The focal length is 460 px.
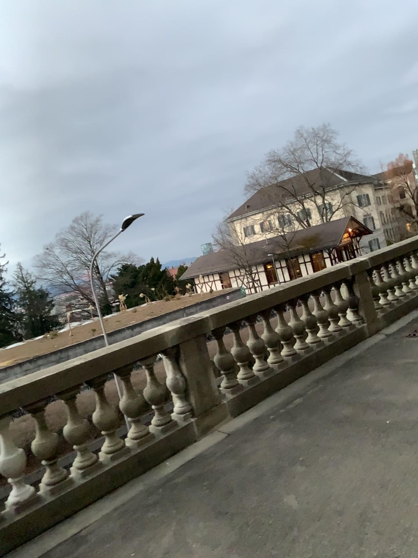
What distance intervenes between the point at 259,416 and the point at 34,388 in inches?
83.5

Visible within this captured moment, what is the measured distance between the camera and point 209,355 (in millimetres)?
4598

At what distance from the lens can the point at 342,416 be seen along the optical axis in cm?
387

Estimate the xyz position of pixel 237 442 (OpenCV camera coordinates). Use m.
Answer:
(0.25, 1.45, 3.95)

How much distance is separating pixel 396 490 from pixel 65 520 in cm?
228

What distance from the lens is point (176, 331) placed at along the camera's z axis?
4.30m

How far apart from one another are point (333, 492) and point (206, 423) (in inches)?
70.8

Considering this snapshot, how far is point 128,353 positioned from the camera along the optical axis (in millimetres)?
3998

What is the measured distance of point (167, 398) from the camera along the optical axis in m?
4.24

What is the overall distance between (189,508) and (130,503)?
0.54 metres

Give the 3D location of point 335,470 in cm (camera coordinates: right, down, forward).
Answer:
(83, 129, 302)

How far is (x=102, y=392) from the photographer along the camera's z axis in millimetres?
3760

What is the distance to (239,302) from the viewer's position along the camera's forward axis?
16.1ft

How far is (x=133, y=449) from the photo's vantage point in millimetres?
3869

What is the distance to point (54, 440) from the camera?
11.5ft

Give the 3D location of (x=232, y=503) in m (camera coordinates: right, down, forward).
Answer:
(0.16, 1.48, 2.96)
